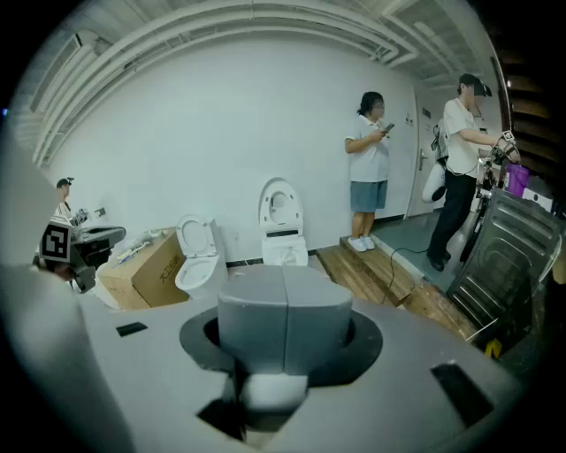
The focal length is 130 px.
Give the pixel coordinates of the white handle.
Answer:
[274,391]

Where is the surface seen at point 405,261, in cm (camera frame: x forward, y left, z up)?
(104.8, -123.5, -37.5)

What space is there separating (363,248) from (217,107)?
2.10 m

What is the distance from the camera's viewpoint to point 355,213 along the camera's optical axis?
4.577 feet

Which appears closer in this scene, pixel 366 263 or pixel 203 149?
pixel 203 149

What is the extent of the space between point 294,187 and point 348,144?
26.80 inches

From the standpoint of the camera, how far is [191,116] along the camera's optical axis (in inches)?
35.48

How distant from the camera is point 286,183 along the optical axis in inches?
49.72

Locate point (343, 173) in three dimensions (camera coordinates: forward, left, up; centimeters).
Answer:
(137.0, -67.5, 56.3)

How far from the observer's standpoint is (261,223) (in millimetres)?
1229

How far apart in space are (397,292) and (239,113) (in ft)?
6.87

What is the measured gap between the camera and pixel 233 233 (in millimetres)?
1462

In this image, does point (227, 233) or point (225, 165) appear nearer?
point (225, 165)

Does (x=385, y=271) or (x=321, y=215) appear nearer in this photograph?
(x=385, y=271)

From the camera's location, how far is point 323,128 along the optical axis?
1.15 meters

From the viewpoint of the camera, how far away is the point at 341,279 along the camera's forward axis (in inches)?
48.37

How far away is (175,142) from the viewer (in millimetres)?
970

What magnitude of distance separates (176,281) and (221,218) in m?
0.76
